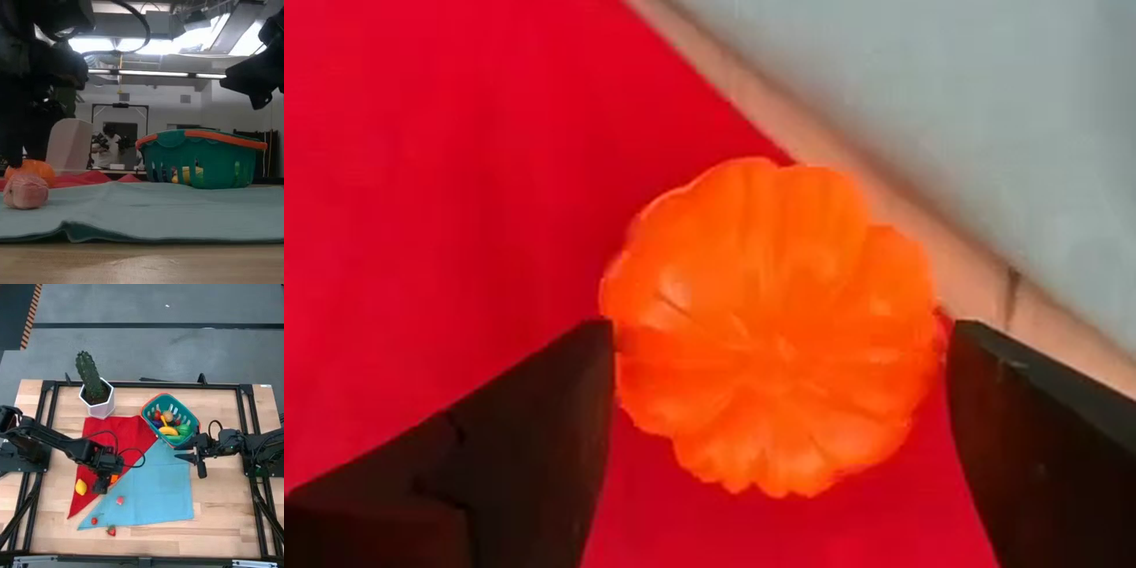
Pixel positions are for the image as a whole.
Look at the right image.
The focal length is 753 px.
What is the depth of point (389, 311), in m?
0.125
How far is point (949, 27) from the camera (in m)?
0.121
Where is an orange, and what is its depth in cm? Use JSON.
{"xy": [771, 328], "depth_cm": 10.2}
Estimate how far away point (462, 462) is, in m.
0.064
